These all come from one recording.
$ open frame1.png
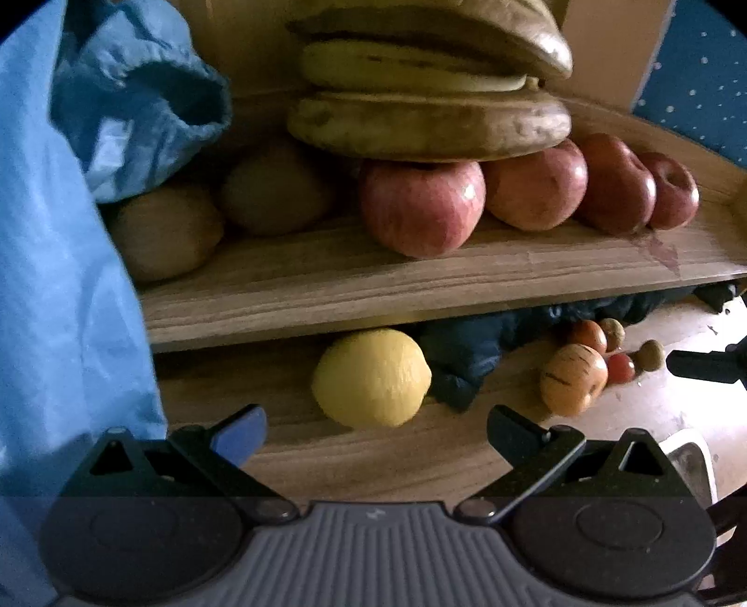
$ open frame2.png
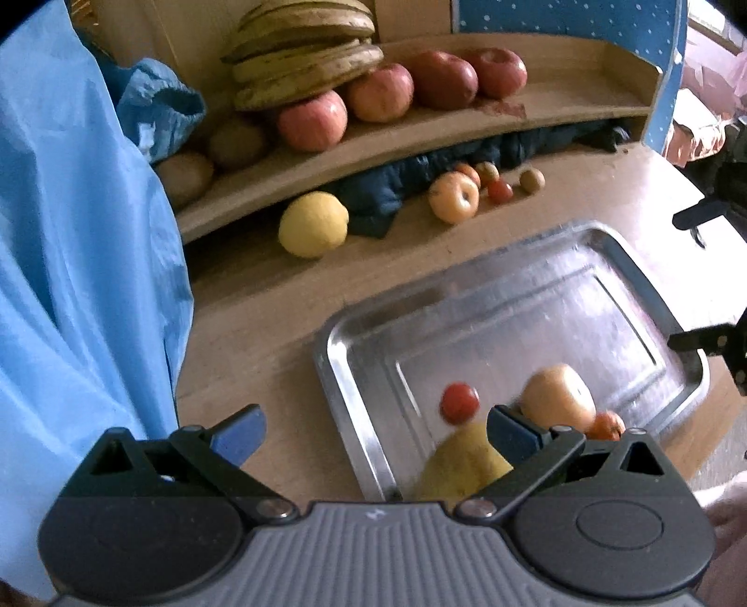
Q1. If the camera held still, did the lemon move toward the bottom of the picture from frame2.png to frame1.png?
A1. yes

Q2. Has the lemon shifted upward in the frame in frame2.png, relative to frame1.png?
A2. yes

